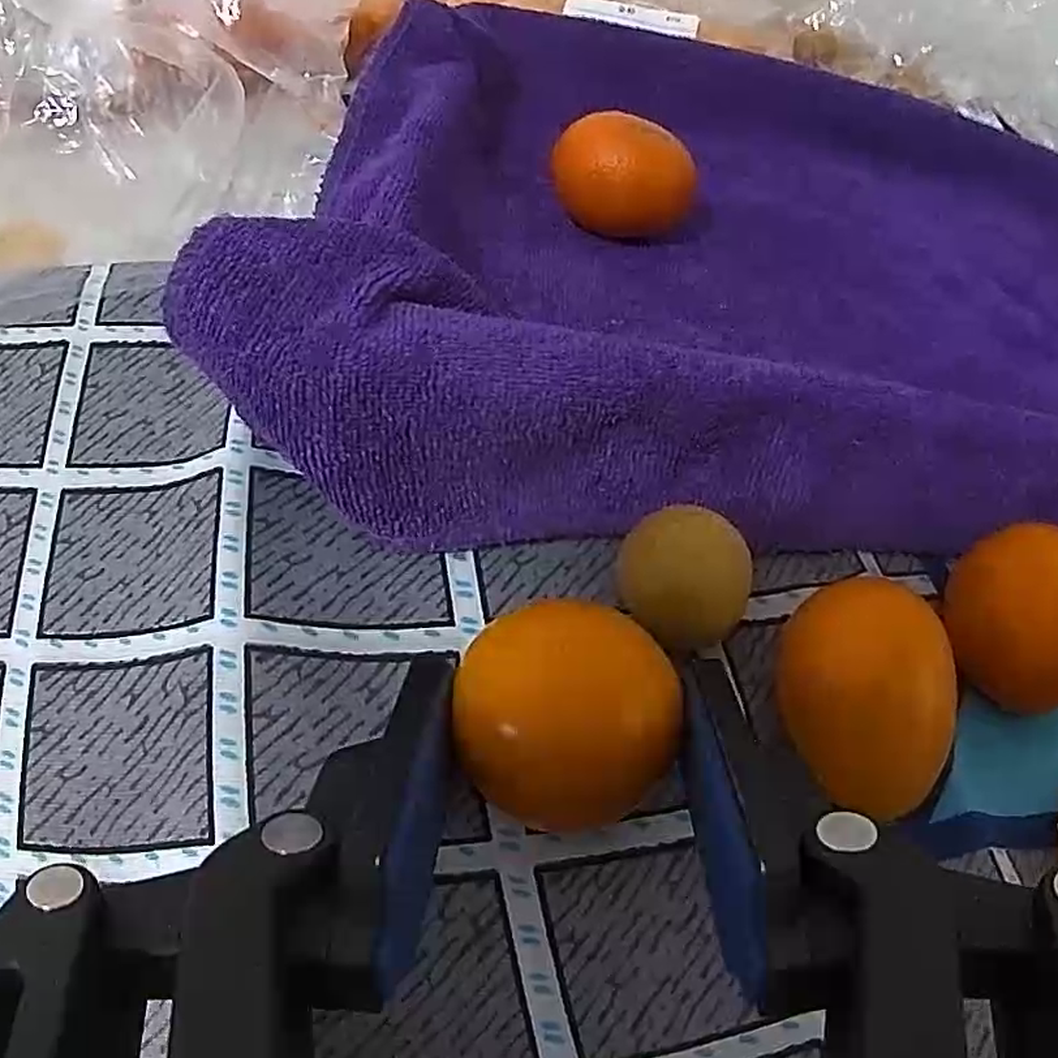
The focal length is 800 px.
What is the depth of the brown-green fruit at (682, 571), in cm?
14.1
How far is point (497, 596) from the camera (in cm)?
14.4
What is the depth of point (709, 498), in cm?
14.7
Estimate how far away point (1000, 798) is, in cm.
12.7
